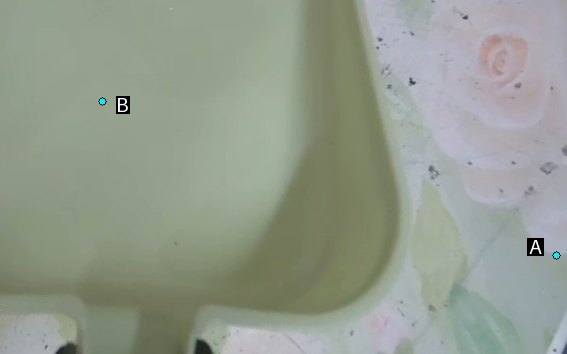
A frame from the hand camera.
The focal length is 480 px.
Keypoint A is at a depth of 280 millimeters.
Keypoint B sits 113 millimeters from the camera.
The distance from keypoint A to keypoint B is 237 millimeters.
